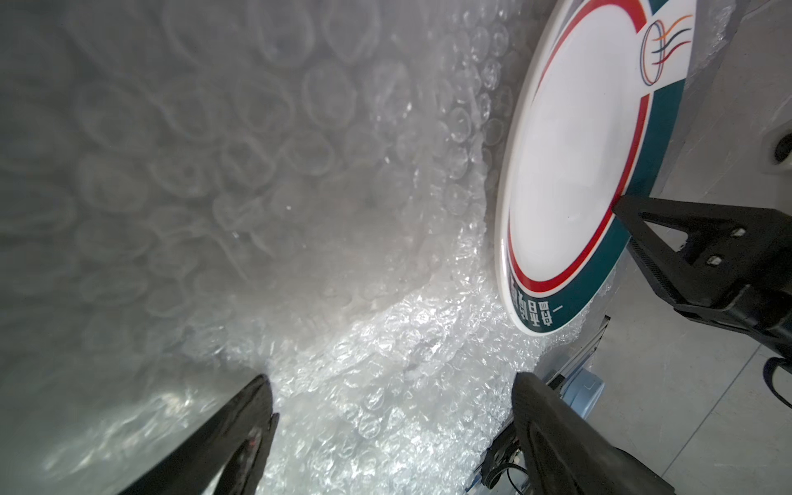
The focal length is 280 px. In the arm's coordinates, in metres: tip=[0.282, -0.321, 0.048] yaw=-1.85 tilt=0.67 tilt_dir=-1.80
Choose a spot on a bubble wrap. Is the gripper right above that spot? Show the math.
Bubble wrap: at (251, 157)
Where the gripper would land: (355, 350)
Error right in the image ≈ -0.025 m
Error up in the image ≈ 0.075 m
Image right, in the arm's axes = (cos(yaw), sin(yaw)) = (cos(-1.85), sin(-1.85)) = (-0.276, -0.961)
Image up, in the arm's axes = (-sin(yaw), cos(yaw)) = (0.961, -0.276)
Move = error right × image right + error up × image up = -0.025 × (-0.276, -0.961) + 0.075 × (0.961, -0.276) = (0.079, 0.003) m
Goal = tip + move = (0.282, -0.321) + (0.079, 0.003) = (0.361, -0.318) m
Length of the move = √(0.079² + 0.003²) = 0.079 m
Lined up (within 0.02 m)? 0.079 ≥ 0.02, so no
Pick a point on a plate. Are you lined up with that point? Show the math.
Plate: at (600, 95)
Where the gripper would land: (355, 350)
Error right in the image ≈ 0.160 m
Error up in the image ≈ 0.090 m
Image right, in the arm's axes = (cos(yaw), sin(yaw)) = (cos(-1.85), sin(-1.85)) = (-0.276, -0.961)
Image up, in the arm's axes = (-sin(yaw), cos(yaw)) = (0.961, -0.276)
Move = error right × image right + error up × image up = 0.160 × (-0.276, -0.961) + 0.090 × (0.961, -0.276) = (0.042, -0.179) m
Goal = tip + move = (0.282, -0.321) + (0.042, -0.179) = (0.324, -0.500) m
Length of the move = √(0.042² + (-0.179)²) = 0.184 m
Lined up (within 0.02 m)? 0.184 ≥ 0.02, so no
